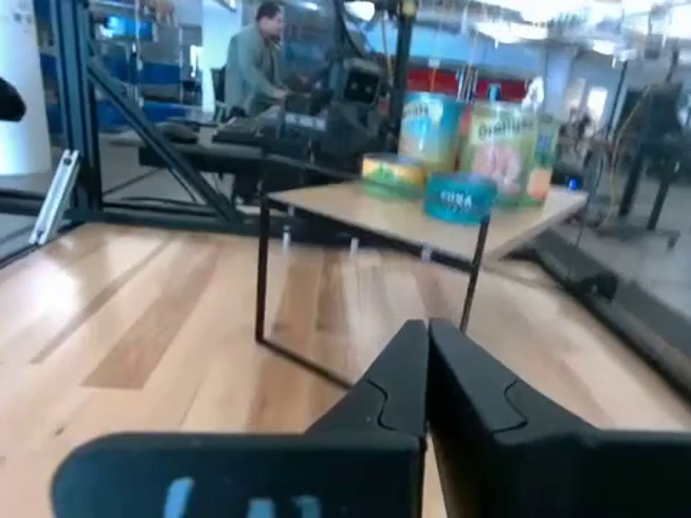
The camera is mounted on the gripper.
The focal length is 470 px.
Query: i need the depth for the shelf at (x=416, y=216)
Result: Around 39.8 cm.
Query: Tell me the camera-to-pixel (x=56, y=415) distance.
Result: Close to 34.6 cm.
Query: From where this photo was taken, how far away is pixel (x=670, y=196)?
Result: Pixel (x=670, y=196) sits about 383.0 cm away.
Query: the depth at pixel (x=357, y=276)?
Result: Pixel (x=357, y=276) sits about 64.0 cm away.
